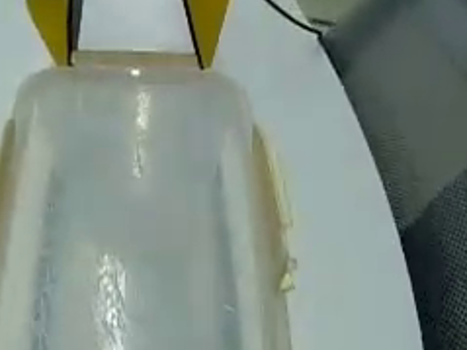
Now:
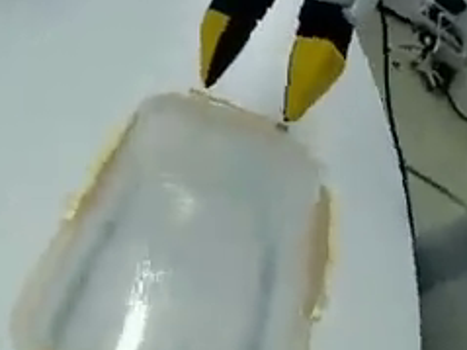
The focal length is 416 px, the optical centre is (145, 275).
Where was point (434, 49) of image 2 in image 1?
out of view
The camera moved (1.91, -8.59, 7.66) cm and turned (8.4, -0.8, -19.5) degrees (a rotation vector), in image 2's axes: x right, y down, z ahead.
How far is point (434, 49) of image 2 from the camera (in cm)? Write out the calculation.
Same point in image 1: out of view, so can't triangulate
Estimated depth ≈ 273.8 cm
